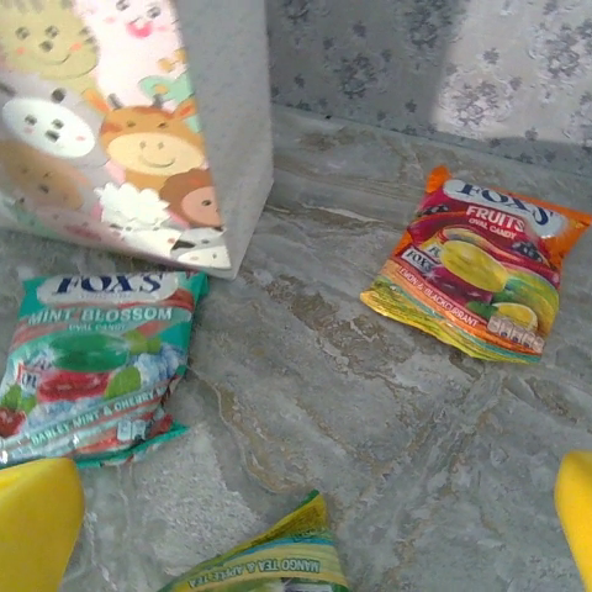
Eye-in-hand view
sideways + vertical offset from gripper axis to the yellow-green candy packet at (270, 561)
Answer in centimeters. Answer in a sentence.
The gripper should go 2.4 centimetres left and 16.1 centimetres down.

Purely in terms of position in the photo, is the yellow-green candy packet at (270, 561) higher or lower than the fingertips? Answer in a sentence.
In the photo, the yellow-green candy packet at (270, 561) appears lower than the fingertips.

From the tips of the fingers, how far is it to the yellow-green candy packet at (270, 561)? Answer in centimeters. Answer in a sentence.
That's about 19.1 centimetres.

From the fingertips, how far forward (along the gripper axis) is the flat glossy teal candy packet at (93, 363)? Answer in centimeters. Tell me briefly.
Something like 18.9 centimetres.

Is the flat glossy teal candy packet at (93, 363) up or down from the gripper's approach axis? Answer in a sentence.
Move down.

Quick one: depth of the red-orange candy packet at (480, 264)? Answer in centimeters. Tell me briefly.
Looks like 35.0 centimetres.

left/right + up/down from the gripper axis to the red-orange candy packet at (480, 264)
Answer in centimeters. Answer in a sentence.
The alignment correction needed for the red-orange candy packet at (480, 264) in the gripper frame is 12.0 centimetres right and 5.6 centimetres down.

